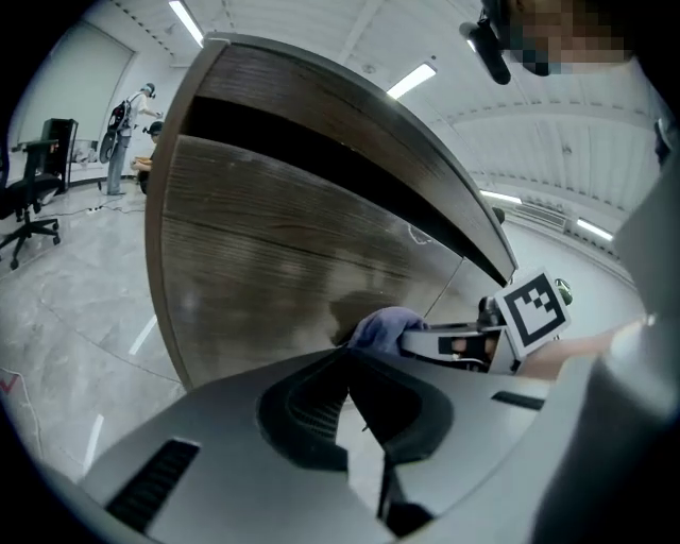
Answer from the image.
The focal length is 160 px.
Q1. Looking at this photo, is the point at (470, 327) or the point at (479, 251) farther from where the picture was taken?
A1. The point at (479, 251).

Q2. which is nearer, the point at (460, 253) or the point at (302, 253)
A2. The point at (302, 253).

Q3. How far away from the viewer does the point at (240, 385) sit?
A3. ~56 mm.

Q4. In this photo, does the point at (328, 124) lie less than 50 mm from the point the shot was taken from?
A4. No.

